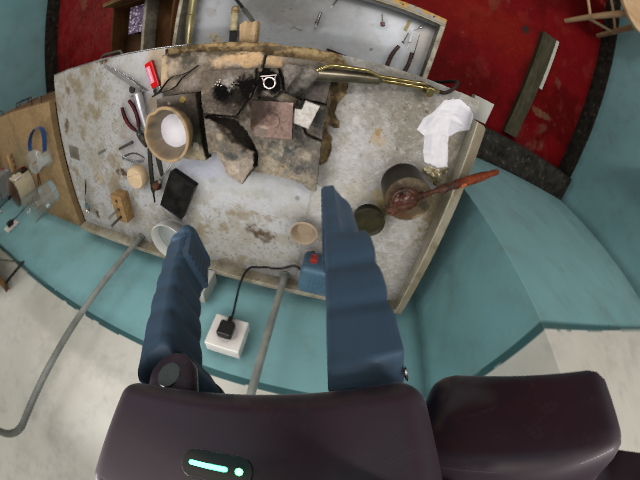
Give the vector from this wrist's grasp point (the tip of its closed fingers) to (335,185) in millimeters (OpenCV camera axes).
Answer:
(27, -84, 299)

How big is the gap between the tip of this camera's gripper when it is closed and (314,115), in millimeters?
250

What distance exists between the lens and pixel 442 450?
0.129 feet

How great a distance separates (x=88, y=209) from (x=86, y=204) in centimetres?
2.1

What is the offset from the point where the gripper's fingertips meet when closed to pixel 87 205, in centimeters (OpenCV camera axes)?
(-81.3, -9.6, 41.7)

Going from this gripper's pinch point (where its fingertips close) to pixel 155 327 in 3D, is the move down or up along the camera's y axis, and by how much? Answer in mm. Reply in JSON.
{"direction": "down", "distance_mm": 64}

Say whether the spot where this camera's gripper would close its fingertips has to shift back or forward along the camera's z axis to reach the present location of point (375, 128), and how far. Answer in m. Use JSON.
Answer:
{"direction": "forward", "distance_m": 0.218}

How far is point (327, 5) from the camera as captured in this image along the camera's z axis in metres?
0.381

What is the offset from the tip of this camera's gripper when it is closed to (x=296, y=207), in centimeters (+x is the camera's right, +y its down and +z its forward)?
(-5.4, -4.5, 34.3)

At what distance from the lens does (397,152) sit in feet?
1.416

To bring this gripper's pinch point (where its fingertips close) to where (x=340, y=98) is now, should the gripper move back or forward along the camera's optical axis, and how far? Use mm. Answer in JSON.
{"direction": "forward", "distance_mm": 187}

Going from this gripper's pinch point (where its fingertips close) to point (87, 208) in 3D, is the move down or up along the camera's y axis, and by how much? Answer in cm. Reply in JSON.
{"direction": "up", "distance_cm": 8.6}

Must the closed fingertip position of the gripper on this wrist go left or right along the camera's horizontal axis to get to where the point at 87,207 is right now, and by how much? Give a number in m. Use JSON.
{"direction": "left", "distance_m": 0.818}

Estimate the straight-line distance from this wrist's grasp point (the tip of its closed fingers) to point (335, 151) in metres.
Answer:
0.292

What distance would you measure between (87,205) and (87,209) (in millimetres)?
17

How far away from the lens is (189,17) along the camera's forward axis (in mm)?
381

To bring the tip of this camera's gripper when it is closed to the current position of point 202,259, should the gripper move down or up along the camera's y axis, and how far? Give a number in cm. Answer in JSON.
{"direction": "down", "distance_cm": 3.9}

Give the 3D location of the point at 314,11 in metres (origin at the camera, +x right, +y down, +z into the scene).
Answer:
(-0.012, -0.500, 0.393)

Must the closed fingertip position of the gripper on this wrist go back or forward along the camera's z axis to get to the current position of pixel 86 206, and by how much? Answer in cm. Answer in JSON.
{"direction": "forward", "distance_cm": 41.7}
